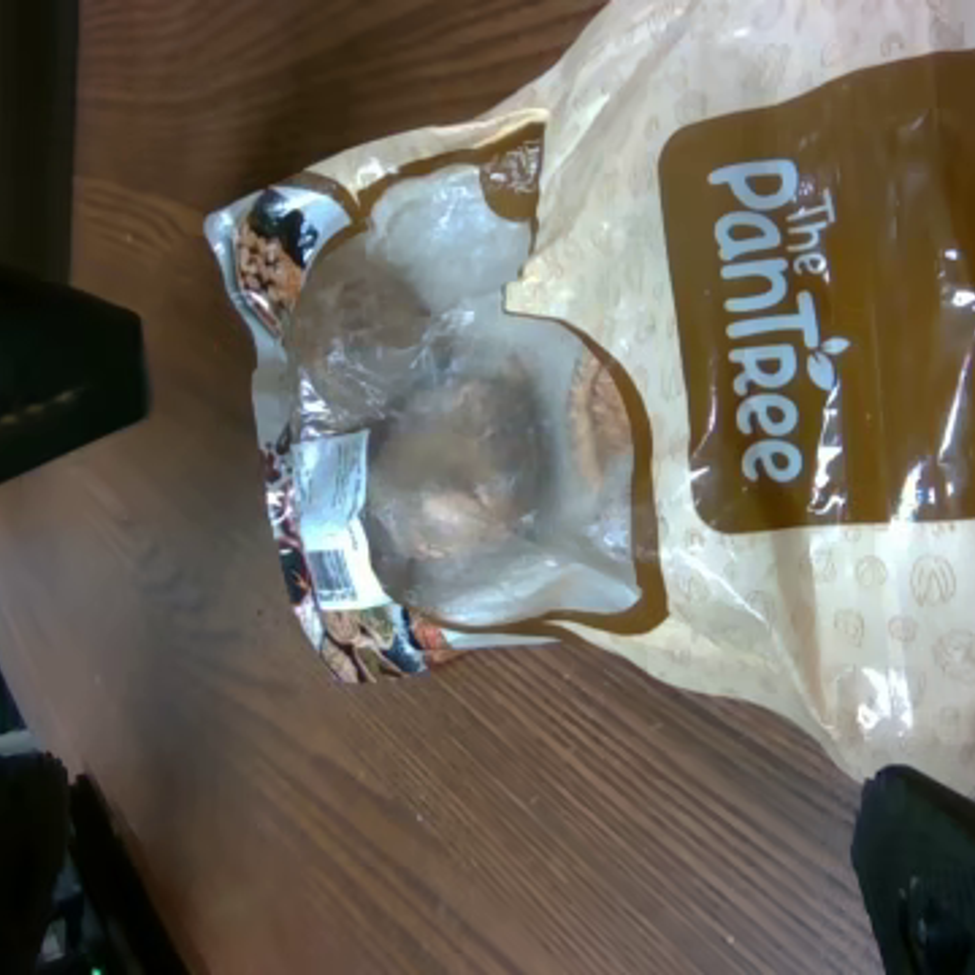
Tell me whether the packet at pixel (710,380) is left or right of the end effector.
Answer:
right
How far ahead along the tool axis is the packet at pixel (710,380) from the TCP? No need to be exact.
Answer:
7 centimeters
